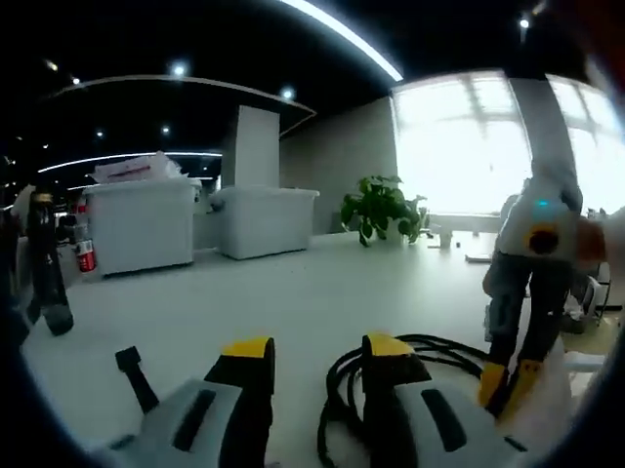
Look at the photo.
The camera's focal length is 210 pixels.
The picture puts the spot at (x=343, y=368) at a depth of 16.2 centimetres.
Seen from the camera, the spot at (x=324, y=194) lies at a depth of 339.5 centimetres.
The spot at (x=185, y=161) is at a depth of 408.6 centimetres.
The distance from the spot at (x=294, y=231) to the spot at (x=343, y=368) is 65.6 centimetres.
